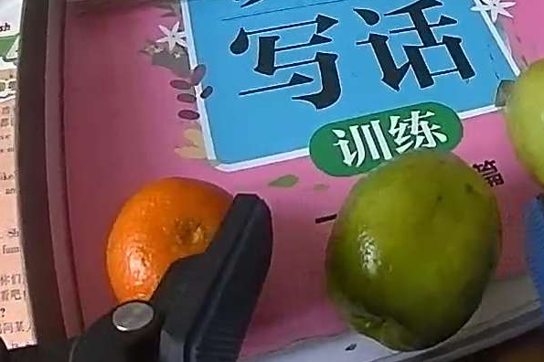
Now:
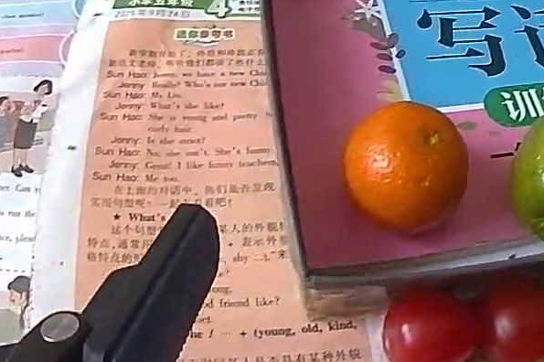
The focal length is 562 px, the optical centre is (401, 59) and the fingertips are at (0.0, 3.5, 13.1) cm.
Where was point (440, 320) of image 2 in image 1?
out of view
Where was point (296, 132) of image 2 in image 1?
[79, 208]
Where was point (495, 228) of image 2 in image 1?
[316, 319]
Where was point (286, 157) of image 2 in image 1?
[40, 253]
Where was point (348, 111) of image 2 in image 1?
[137, 178]
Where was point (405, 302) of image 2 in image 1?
out of view
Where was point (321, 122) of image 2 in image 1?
[104, 194]
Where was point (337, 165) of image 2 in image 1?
[103, 261]
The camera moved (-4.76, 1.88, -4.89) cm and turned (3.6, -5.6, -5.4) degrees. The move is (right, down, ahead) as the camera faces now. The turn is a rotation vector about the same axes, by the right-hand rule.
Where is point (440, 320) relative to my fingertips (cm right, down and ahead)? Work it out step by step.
Match in image 1: out of view, so can't triangulate
Depth ≈ 14.8 cm
Right of the camera ≈ 1.1 cm
Down from the camera ≈ 7.5 cm
From the fingertips = (right, down, depth) − fingertips = (1.1, 7.5, 14.8) − (0.0, 3.5, 13.1) = (1.1, 4.0, 1.7) cm
Would the fingertips close on that exact spot? no
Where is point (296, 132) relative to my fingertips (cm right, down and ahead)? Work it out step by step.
Match in image 1: (79, 208)
Lens distortion: too large to triangulate
Depth ≈ 19.8 cm
Right of the camera = (x − centre x) × depth ÷ focal length = (296 − 401) × 19.8 ÷ 562 = -3.7 cm
Down from the camera = (y − centre y) × depth ÷ focal length = (132 − 59) × 19.8 ÷ 562 = 2.6 cm
From the fingertips = (right, down, depth) − fingertips = (-3.7, 2.6, 19.8) − (0.0, 3.5, 13.1) = (-3.7, -0.9, 6.7) cm
Would the fingertips close on that exact spot? no
